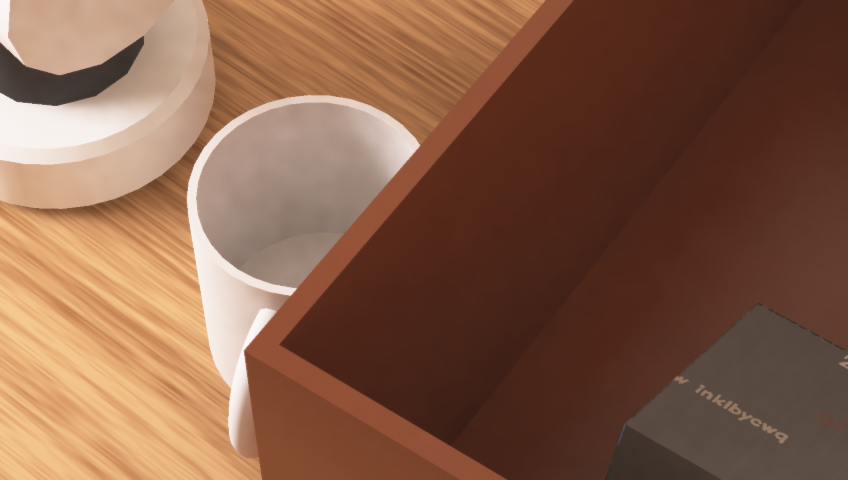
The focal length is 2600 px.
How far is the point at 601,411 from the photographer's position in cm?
88.9

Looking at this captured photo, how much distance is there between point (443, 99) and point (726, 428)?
236 millimetres

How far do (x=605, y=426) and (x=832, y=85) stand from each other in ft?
0.563

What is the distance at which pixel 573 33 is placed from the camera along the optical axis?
2.594ft

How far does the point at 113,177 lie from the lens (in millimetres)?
933

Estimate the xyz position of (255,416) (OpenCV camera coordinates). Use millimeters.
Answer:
(-48, 50, 736)

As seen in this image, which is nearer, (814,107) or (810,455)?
(810,455)

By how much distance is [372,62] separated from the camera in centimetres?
98.2

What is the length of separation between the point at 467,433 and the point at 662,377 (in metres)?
0.071

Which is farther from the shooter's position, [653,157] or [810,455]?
[653,157]

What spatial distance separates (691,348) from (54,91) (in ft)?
0.795

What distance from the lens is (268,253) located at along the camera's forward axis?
0.928 meters

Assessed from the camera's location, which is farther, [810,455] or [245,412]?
[245,412]

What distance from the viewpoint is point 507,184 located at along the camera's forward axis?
805mm

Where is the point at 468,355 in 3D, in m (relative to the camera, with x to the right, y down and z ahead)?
(0.015, 0.038, 0.853)

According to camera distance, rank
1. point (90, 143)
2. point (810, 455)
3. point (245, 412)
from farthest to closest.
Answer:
point (90, 143)
point (245, 412)
point (810, 455)

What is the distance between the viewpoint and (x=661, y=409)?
0.779m

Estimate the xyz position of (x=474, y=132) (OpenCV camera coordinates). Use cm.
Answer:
(1.5, -3.1, 75.9)

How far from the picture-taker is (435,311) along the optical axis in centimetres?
80.5

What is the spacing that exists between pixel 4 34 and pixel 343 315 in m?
0.183

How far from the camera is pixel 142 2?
89.1cm

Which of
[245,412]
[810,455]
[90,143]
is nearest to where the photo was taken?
[810,455]

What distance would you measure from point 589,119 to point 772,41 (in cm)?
16.2
